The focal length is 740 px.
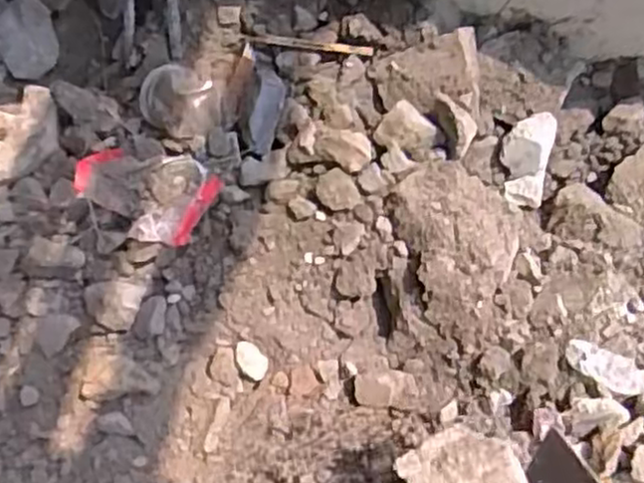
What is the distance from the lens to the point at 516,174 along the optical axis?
830 millimetres

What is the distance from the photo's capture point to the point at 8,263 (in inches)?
28.91

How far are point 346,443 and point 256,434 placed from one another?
0.318ft

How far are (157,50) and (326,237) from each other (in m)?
0.292

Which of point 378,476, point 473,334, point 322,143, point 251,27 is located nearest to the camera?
point 378,476

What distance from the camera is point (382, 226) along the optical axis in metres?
0.734

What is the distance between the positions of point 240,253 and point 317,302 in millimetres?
92

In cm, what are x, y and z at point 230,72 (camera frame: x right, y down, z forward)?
(-10.3, -19.1, 83.2)

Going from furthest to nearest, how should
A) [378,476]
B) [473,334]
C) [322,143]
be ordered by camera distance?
1. [322,143]
2. [473,334]
3. [378,476]

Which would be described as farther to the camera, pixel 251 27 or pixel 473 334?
pixel 251 27

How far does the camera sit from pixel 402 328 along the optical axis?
0.712m

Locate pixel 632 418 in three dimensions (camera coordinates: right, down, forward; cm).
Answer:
(26.1, 14.9, 61.4)

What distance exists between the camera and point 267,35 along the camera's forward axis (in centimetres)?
83.3

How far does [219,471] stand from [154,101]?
15.52 inches

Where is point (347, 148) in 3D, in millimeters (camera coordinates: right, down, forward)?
(26, -93, 739)

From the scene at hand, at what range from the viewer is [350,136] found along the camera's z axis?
28.92 inches

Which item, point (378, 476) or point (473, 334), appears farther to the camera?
point (473, 334)

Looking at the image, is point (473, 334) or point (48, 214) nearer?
point (473, 334)

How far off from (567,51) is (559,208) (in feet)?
0.626

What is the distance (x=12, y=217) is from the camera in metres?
0.782

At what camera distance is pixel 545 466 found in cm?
53.1

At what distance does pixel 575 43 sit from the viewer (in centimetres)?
82.5

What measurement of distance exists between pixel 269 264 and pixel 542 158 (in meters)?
0.323
